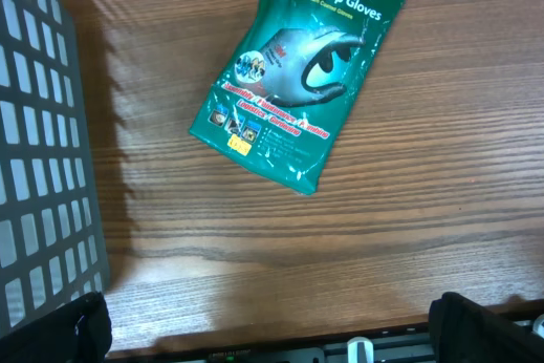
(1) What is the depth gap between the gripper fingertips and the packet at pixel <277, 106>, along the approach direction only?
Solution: 0.266 m
